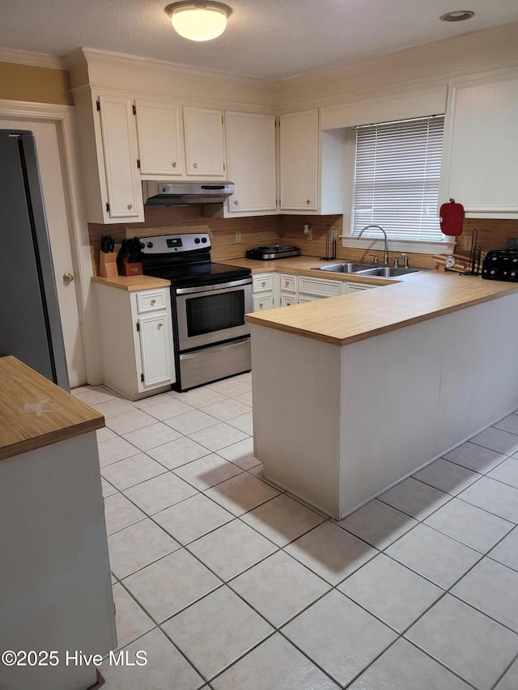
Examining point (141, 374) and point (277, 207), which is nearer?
point (141, 374)

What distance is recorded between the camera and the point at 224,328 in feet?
13.9

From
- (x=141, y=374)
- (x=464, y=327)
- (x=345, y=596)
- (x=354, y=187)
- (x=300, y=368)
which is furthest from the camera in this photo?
(x=354, y=187)

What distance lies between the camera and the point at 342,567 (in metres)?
2.11

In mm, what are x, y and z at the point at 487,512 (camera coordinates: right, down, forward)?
(1095, 802, 2447)

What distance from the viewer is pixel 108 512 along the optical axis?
2541mm

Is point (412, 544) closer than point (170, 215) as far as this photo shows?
Yes

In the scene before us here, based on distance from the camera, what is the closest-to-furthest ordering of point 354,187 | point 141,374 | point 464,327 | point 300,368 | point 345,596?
1. point 345,596
2. point 300,368
3. point 464,327
4. point 141,374
5. point 354,187

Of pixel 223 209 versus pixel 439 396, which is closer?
pixel 439 396

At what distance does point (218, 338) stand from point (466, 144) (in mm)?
2297

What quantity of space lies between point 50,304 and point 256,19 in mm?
2002

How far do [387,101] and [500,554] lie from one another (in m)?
3.24

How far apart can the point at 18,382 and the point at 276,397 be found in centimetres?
123

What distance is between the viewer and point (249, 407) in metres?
3.77

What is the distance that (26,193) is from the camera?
2.19 m

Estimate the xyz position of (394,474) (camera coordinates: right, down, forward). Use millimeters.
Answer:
(709, 677, 2672)

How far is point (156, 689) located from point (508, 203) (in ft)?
10.9

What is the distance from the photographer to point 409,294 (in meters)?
3.07

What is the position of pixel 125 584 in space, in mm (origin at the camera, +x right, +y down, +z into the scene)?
(-534, 961, 2051)

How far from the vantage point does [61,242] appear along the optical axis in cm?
393

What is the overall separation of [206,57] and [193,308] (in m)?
1.82

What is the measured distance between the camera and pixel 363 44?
3490mm

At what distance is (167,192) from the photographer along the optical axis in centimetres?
385
